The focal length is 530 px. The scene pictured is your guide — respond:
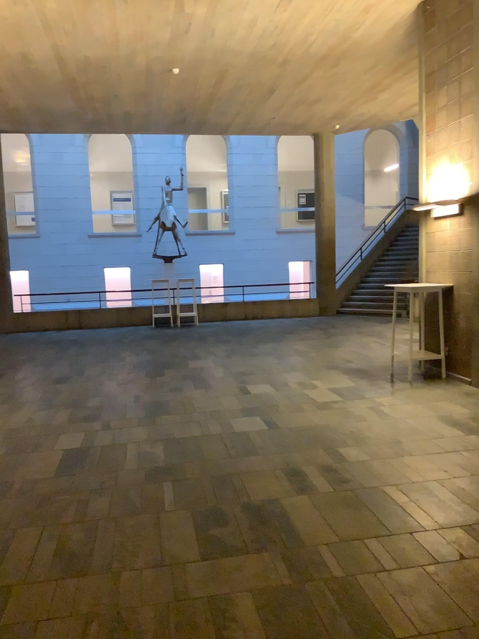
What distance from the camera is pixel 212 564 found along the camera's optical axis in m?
2.69

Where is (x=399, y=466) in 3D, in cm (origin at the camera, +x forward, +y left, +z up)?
(384, -116, -111)

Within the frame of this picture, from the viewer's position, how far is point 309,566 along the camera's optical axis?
264cm

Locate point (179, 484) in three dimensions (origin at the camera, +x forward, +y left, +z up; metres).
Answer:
(3.67, 0.41, -1.18)

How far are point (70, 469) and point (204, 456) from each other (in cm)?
101

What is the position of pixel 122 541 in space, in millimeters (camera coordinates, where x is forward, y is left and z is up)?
(2934, 642, -1265)

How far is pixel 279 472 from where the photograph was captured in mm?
3836

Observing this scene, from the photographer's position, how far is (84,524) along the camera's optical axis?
3.14 m

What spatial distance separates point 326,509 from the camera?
3.23m

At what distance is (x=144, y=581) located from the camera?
2570mm

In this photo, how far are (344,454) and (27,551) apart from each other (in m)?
2.33

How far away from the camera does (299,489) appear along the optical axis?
11.6ft

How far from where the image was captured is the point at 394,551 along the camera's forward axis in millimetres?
2750

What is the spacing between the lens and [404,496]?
132 inches
